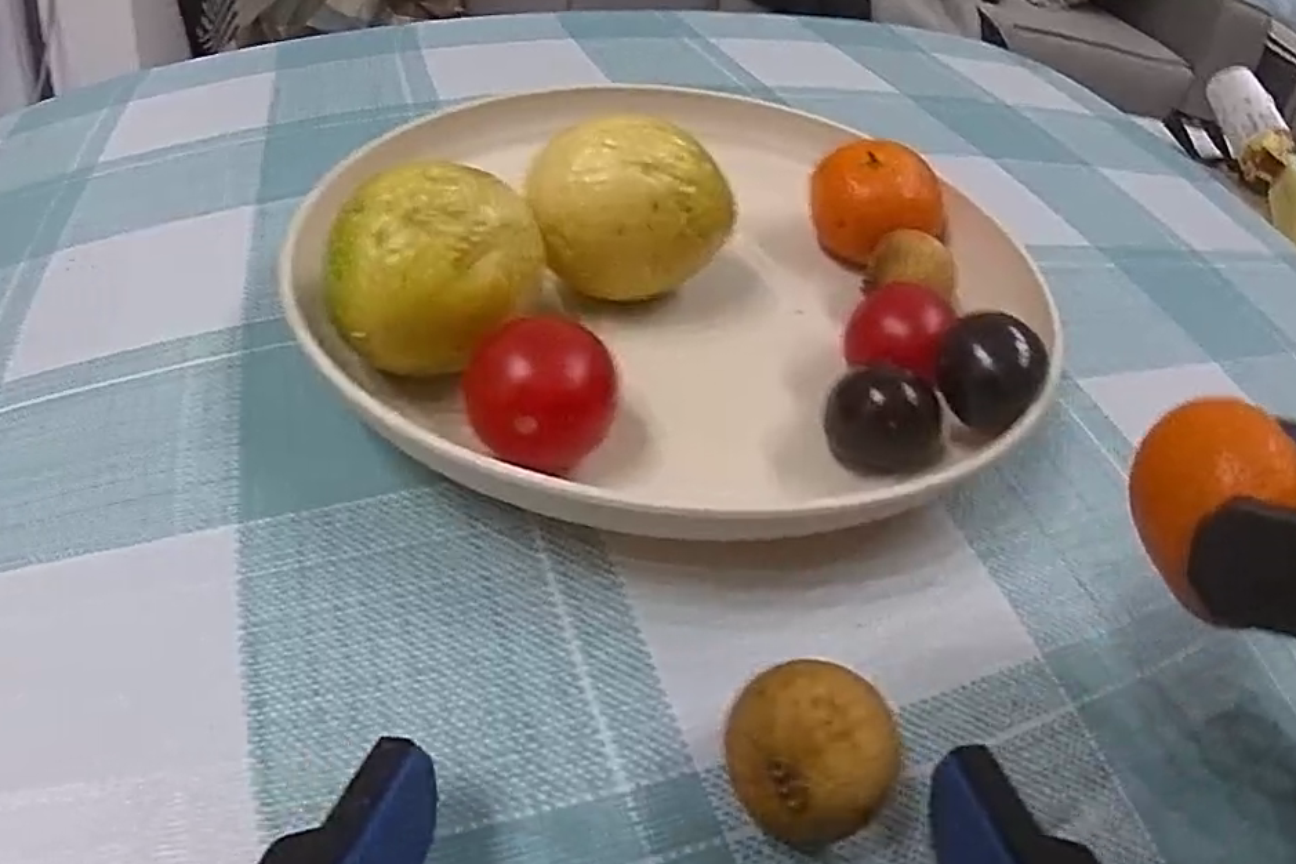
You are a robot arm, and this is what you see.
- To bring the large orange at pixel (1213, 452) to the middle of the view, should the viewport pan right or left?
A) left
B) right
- B)
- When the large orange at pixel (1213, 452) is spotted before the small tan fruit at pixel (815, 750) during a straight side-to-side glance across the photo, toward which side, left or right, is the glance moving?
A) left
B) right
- A)
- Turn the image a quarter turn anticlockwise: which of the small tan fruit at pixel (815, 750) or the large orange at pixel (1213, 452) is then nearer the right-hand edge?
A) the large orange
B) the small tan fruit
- B)
